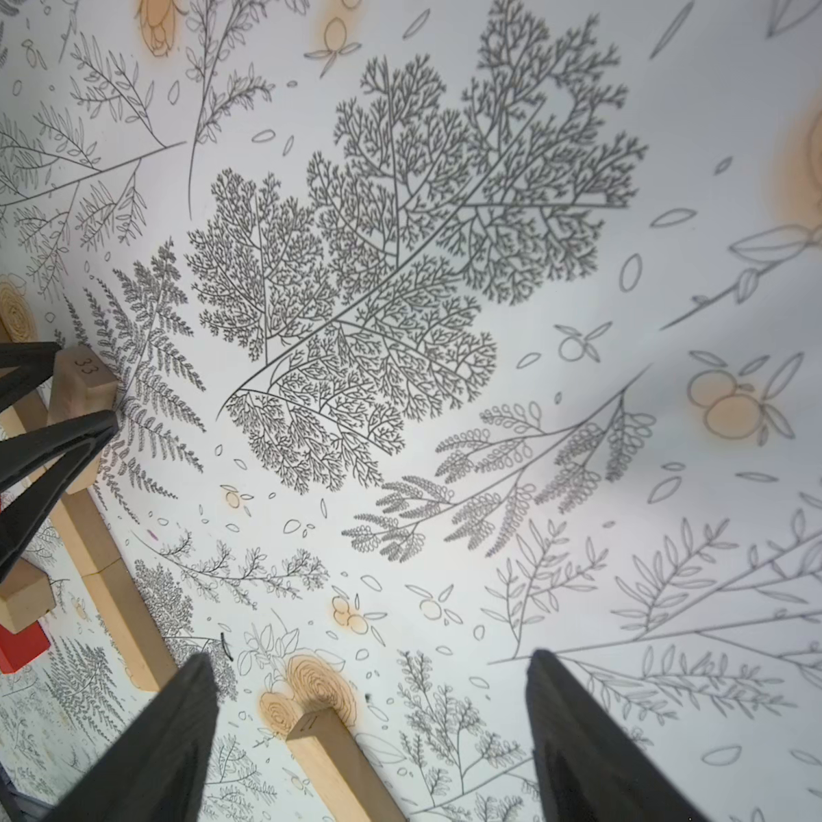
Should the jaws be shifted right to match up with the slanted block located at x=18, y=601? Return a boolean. False
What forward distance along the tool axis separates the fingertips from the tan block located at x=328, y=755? The along-axis distance from the fingertips to the tan block located at x=328, y=755 works out to 5.5 cm.
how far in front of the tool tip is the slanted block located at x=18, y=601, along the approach The remaining forward travel before the fingers are even with the slanted block located at x=18, y=601 is 16.9 cm.
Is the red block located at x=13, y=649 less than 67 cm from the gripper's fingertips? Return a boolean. True
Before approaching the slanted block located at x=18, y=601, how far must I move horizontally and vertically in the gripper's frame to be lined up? To line the gripper up with the slanted block located at x=18, y=601 in its own frame, it should move 24.5 cm left and 16.5 cm down.
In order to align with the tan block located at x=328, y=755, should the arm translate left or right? Horizontally, the tan block located at x=328, y=755 is offset from the gripper to the left.
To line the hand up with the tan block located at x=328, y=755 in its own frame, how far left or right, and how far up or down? To line the gripper up with the tan block located at x=328, y=755 in its own frame, it should move 1.7 cm left and 12.6 cm down.
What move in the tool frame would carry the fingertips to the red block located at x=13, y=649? Using the gripper's own axes, the move from the fingertips to the red block located at x=13, y=649 is 27.9 cm left, 22.8 cm down and 18.2 cm forward.
